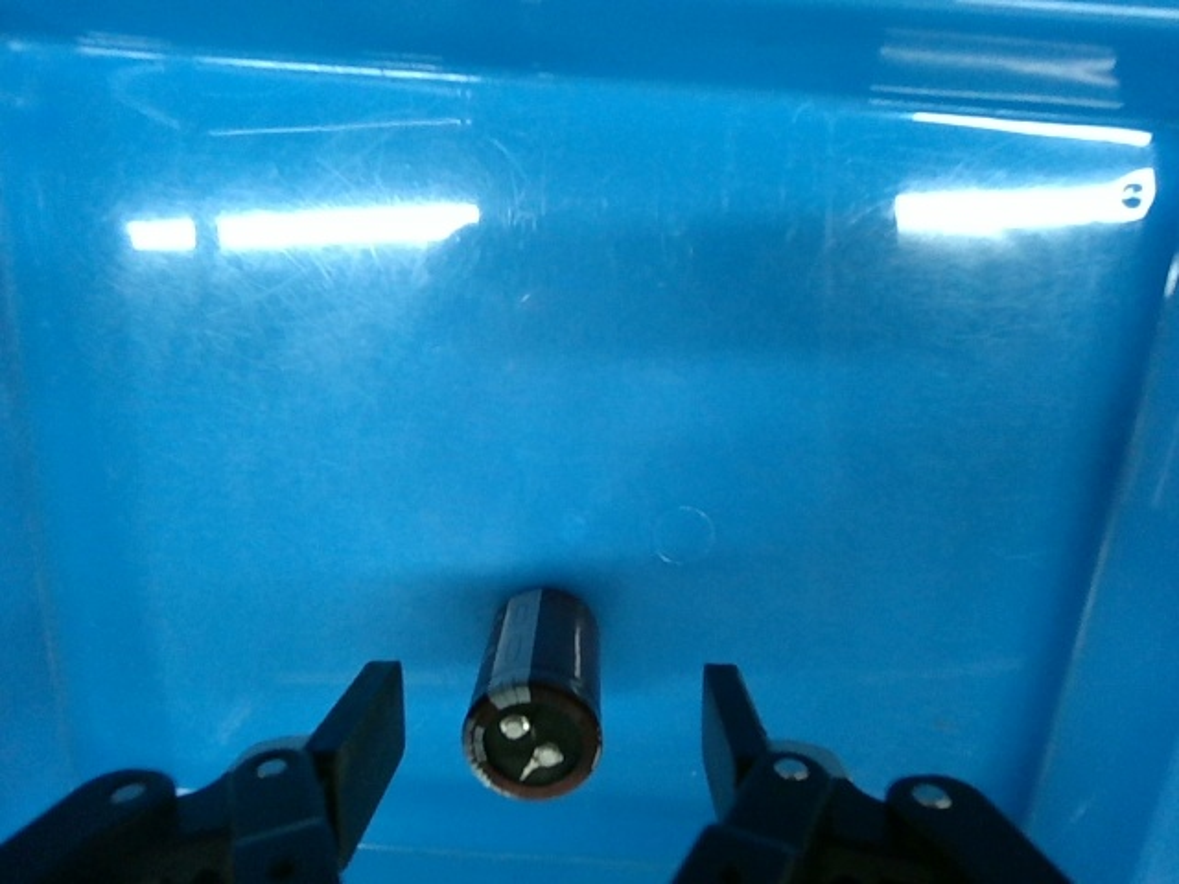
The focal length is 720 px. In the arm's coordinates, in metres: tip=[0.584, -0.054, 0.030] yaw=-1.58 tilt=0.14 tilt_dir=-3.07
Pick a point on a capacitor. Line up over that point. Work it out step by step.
Capacitor: pixel (536, 691)
Spot straight below the gripper: (550, 719)
Gap right in the image: about -0.002 m
Gap up in the image: about 0.012 m
Image right, in the arm's axes = (cos(yaw), sin(yaw)) = (cos(-1.58), sin(-1.58)) = (-0.009, -1.000)
Image up, in the arm's axes = (-sin(yaw), cos(yaw)) = (1.000, -0.009)
Move = gap right * image right + gap up * image up = -0.002 * (-0.009, -1.000) + 0.012 * (1.000, -0.009) = (0.012, 0.002) m
New position = tip + move = (0.584, -0.054) + (0.012, 0.002) = (0.596, -0.052) m
Distance to move = sqrt(0.012^2 + 0.002^2) = 0.012 m
Already lined up (within 0.02 m)? 0.012 < 0.02, so yes
